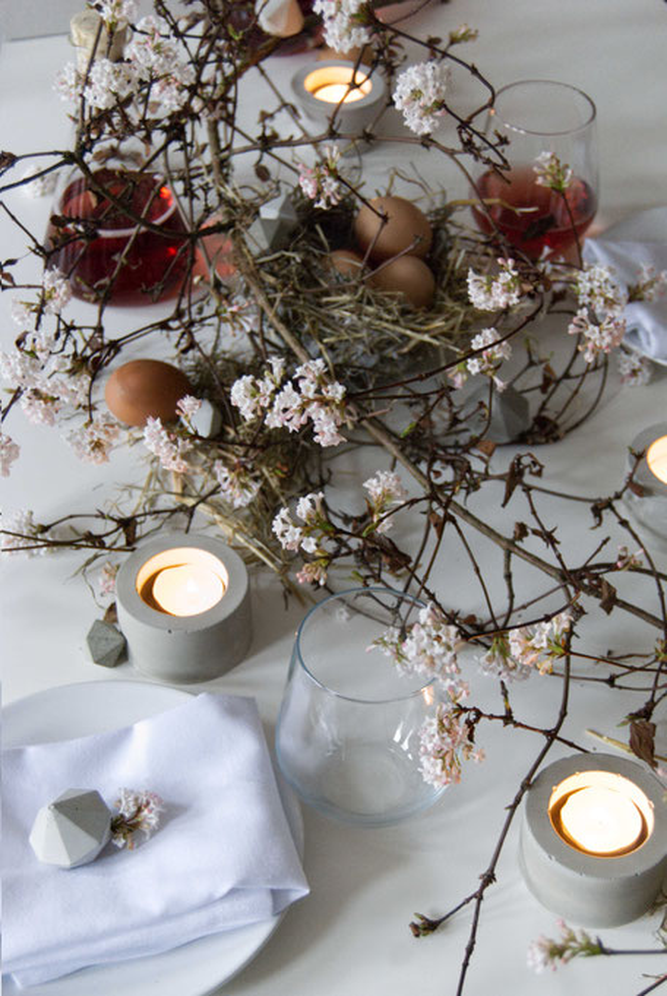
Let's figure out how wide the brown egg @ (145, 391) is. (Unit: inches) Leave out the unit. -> 1.5
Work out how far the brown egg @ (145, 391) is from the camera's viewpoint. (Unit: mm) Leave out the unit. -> 1012
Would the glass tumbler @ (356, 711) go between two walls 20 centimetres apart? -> yes
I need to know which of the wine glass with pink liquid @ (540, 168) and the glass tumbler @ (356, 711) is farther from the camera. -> wine glass with pink liquid
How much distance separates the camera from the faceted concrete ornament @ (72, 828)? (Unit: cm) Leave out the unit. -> 81.1
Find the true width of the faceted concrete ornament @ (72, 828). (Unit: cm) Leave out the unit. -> 4.1
